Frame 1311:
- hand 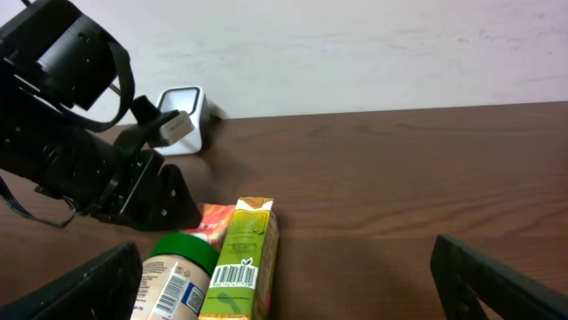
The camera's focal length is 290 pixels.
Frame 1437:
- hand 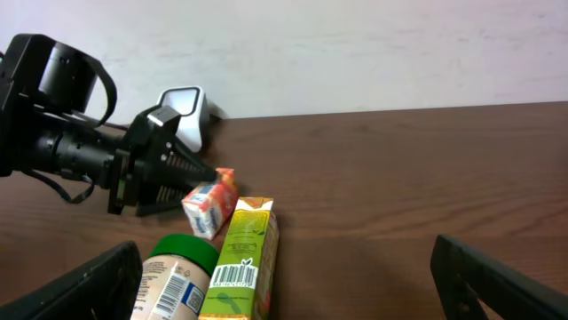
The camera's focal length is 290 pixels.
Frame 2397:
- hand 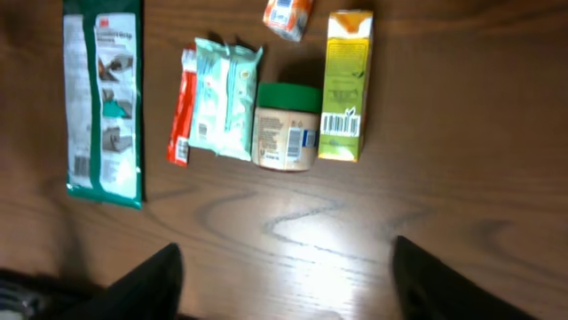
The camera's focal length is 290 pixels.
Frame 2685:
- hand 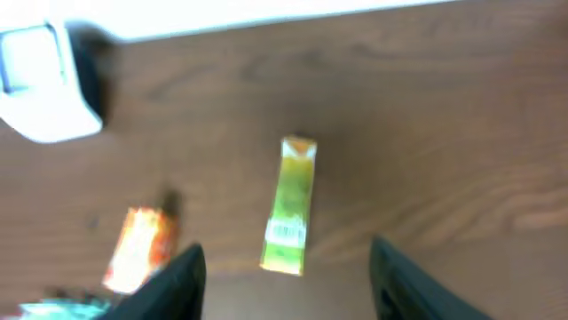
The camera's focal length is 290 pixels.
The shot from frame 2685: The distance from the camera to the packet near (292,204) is 28.4 centimetres.
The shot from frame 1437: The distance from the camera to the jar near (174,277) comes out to 21.3 centimetres.
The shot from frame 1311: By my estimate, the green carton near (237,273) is 21.9 centimetres from the camera.
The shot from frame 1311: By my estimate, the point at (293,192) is 39.1 centimetres from the camera.
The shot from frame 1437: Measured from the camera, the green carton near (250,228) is 25.9 centimetres away.
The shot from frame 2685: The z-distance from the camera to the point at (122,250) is 27.9 centimetres.
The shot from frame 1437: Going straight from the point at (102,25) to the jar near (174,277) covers 54.8 centimetres.
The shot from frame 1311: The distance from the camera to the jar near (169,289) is 20.5 centimetres.
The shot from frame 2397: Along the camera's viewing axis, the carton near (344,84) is 25.4 centimetres out.
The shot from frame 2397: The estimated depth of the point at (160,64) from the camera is 37.2 centimetres.
